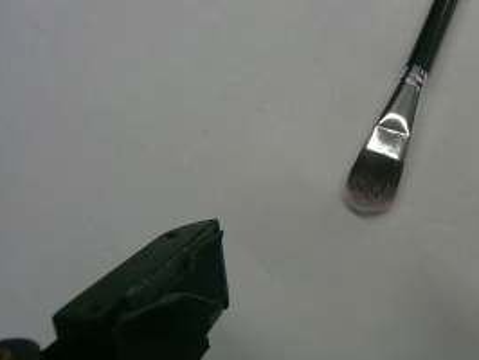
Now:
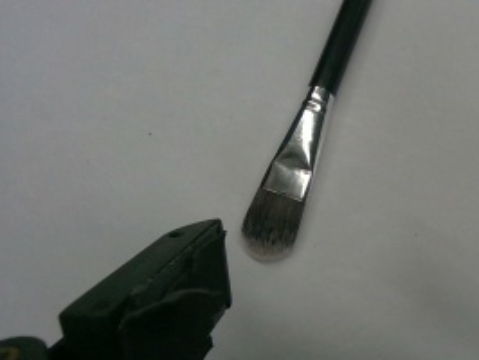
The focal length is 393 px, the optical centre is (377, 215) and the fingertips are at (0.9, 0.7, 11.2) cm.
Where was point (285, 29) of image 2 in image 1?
[381, 26]
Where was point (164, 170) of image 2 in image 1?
[273, 137]
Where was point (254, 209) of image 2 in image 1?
[358, 167]
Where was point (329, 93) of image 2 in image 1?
[424, 71]
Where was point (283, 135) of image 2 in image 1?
[383, 108]
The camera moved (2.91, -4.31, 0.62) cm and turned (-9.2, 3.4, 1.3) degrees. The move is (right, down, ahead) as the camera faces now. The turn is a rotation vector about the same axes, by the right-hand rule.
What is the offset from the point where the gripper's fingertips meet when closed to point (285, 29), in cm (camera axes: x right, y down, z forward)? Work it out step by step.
Same point in image 1: (381, 26)
Lens distortion: small
Corrected for the turn = (381, 26) rotated by (9.2, -3.4, -1.3) degrees = (351, -59)
Shift in y = -59 - 29 = -88 px
Pixels from centre = -59 - 215 = -274 px
Depth = (focal length × move down - pixels from centre × move ahead) / shift = (393 × (-4.31) - (-274) × 0.62) / (-88) = (-1693.83 - (-169.88)) / (-88) = -1523.95 / (-88) = 17.3 cm
Right of the camera = (x - centre x) × depth / focal length = (285 - 377) × 17.3 / 393 = -4.0 cm
Down from the camera = (y - centre y) × depth / focal length = (29 - 215) × 17.3 / 393 = -8.2 cm
Offset = (right, down, depth) - fingertips = (-4.0, -8.2, 17.3) - (0.9, 0.7, 11.2) = (-4.9, -8.9, 6.1) cm
Would closing now pinch that exact spot? no
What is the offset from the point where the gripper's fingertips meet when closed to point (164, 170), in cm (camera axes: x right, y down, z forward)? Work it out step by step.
Same point in image 1: (273, 137)
Lens distortion: small
Corrected for the turn = (273, 137) rotated by (9.2, -3.4, -1.3) degrees = (239, 69)
Shift in y = 69 - 170 = -101 px
Pixels from centre = 69 - 215 = -146 px
Depth = (focal length × move down - pixels from centre × move ahead) / shift = (393 × (-4.31) - (-146) × 0.62) / (-101) = (-1693.83 - (-90.52)) / (-101) = -1603.31 / (-101) = 15.9 cm
Right of the camera = (x - centre x) × depth / focal length = (164 - 377) × 15.9 / 393 = -8.6 cm
Down from the camera = (y - centre y) × depth / focal length = (170 - 215) × 15.9 / 393 = -1.8 cm
Offset = (right, down, depth) - fingertips = (-8.6, -1.8, 15.9) - (0.9, 0.7, 11.2) = (-9.5, -2.5, 4.7) cm
Would closing now pinch that exact spot? no
